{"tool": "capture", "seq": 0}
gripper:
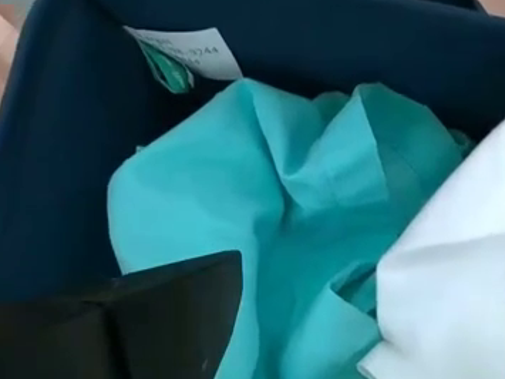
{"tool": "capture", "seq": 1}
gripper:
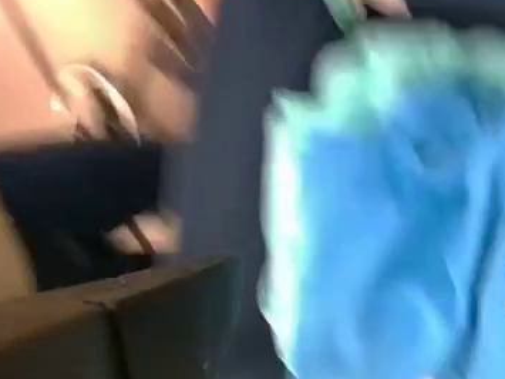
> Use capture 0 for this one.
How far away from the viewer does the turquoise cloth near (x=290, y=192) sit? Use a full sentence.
Judging by eye, the turquoise cloth near (x=290, y=192) is 192 mm from the camera.
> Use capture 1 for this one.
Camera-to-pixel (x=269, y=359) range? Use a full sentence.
Measured from the camera, pixel (x=269, y=359) is 263 mm away.
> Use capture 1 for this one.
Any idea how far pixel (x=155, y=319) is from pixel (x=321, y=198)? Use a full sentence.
Between pixel (x=155, y=319) and pixel (x=321, y=198), the distance is 117 mm.
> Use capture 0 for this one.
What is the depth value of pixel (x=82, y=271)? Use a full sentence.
Measured from the camera, pixel (x=82, y=271) is 210 mm away.
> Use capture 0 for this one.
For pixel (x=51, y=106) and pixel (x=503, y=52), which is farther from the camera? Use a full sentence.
Of pixel (x=51, y=106) and pixel (x=503, y=52), the one with the larger depth is pixel (x=51, y=106).
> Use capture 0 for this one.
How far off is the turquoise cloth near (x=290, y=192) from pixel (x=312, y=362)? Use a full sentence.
From pixel (x=312, y=362) to the turquoise cloth near (x=290, y=192) it is 67 mm.
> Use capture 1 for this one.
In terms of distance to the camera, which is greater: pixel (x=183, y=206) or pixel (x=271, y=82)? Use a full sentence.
Comparing how far pixel (x=183, y=206) and pixel (x=271, y=82) are from the camera, the farther is pixel (x=183, y=206).
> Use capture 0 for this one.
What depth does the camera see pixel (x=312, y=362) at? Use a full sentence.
Measured from the camera, pixel (x=312, y=362) is 166 mm away.
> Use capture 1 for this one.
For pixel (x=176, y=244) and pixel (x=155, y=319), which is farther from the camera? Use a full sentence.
Comparing pixel (x=155, y=319) and pixel (x=176, y=244), the more distant object is pixel (x=176, y=244).
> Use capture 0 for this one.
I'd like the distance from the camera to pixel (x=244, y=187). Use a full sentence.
Looking through the camera, pixel (x=244, y=187) is about 193 mm away.
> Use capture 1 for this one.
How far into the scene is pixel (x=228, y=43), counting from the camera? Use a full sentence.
Pixel (x=228, y=43) is at a depth of 213 mm.
